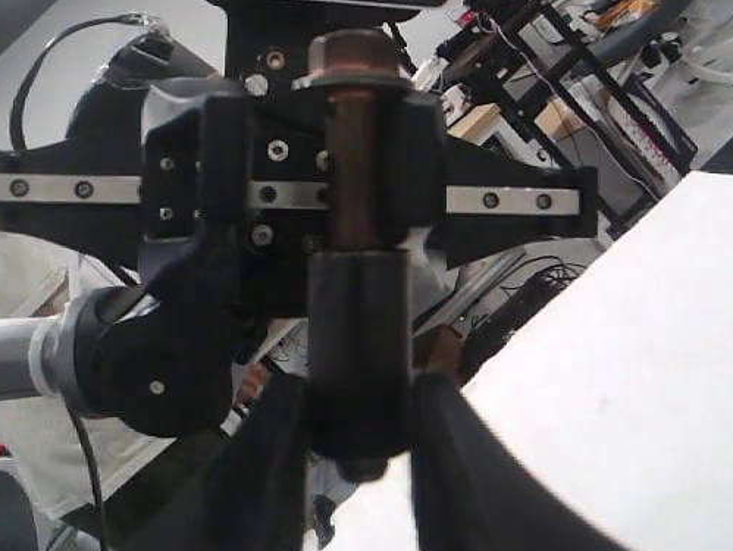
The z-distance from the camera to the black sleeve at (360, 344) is 11.2 centimeters.
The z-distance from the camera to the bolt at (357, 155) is 11.4 centimeters.
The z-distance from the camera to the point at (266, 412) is 10.1 centimeters.
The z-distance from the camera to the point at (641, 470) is 46.8 centimeters.
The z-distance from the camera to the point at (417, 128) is 11.3 centimeters.
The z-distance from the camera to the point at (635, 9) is 271.4 centimeters.
